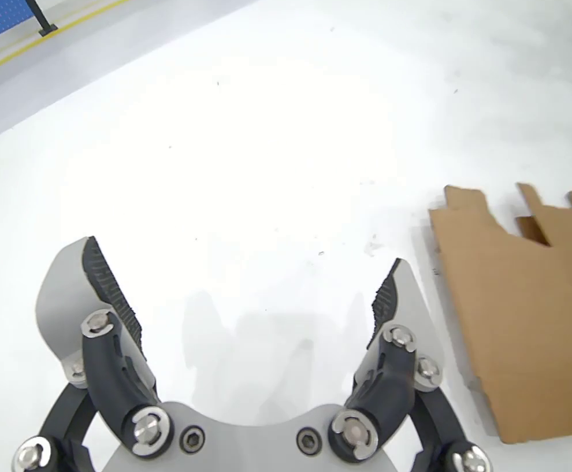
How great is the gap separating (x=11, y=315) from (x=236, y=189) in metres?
0.21

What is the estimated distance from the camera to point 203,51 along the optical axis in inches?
14.06

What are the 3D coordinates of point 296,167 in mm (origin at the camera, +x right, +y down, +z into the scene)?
(9, -63, 261)

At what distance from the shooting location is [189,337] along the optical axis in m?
0.18

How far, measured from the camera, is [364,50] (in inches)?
13.78

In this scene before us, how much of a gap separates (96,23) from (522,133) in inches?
95.05

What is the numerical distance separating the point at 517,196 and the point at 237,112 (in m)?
0.27

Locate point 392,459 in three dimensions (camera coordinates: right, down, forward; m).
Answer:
(0.062, 0.128, 0.155)

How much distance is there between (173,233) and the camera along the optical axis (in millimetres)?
224

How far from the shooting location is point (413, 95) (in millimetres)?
308

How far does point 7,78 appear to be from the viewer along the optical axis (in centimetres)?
139.3

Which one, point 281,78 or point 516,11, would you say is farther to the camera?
point 516,11

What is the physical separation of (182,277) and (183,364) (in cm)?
6.4

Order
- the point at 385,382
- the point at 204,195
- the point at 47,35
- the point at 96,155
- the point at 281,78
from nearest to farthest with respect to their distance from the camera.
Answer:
the point at 385,382
the point at 204,195
the point at 96,155
the point at 281,78
the point at 47,35

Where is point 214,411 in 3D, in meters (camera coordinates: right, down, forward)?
(-0.044, 0.111, 0.164)

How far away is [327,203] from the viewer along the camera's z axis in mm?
242

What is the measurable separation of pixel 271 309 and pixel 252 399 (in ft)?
0.20

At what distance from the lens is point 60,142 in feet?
0.91

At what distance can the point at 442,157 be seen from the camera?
10.48 inches

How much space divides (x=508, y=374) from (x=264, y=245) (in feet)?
0.57

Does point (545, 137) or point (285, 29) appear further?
point (285, 29)

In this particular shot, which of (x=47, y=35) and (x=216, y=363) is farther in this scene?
(x=47, y=35)

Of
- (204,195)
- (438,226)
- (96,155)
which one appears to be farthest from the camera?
(96,155)
